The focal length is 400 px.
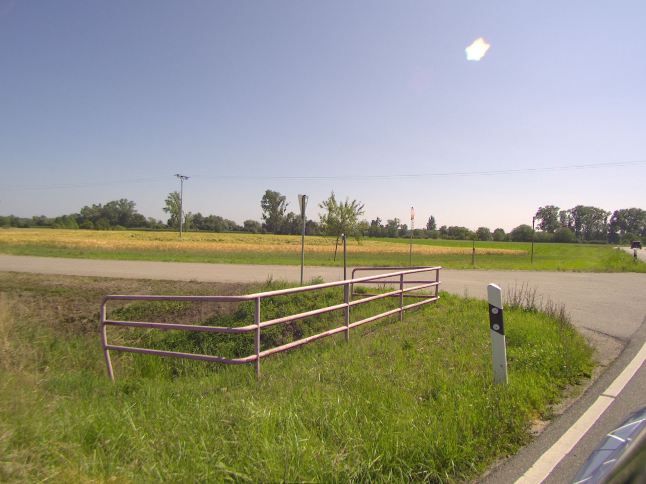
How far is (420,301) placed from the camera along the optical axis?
8749 mm

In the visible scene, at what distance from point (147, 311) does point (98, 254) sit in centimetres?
1593

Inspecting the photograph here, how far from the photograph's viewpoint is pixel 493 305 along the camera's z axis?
9.04 meters

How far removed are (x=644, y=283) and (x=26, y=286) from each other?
2190 cm

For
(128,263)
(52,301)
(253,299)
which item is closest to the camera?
(253,299)

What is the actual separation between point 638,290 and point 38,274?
2056 cm

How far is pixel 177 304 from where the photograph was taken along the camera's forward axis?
1194 centimetres

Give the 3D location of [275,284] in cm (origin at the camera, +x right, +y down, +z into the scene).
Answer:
(-148, 127, 1244)

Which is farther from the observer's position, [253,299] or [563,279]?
[563,279]

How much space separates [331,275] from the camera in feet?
51.1

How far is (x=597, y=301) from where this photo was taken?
10189 millimetres

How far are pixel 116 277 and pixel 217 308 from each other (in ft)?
17.3

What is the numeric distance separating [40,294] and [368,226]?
17854mm

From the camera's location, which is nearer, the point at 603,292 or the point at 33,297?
the point at 603,292

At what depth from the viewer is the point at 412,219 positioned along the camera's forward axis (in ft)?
65.3

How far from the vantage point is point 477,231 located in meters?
28.9

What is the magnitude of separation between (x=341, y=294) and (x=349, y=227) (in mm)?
13997

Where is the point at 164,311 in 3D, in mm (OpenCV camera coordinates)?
(-4743, 2005, 11747)

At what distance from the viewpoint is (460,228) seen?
28.8m

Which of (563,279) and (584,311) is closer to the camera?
(584,311)

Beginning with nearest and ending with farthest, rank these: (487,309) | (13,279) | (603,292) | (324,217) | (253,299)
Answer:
(487,309), (253,299), (603,292), (13,279), (324,217)

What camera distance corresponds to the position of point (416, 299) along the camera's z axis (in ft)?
33.3

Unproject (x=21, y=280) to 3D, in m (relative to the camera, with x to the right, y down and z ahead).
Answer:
(-11.33, 1.40, 14.41)
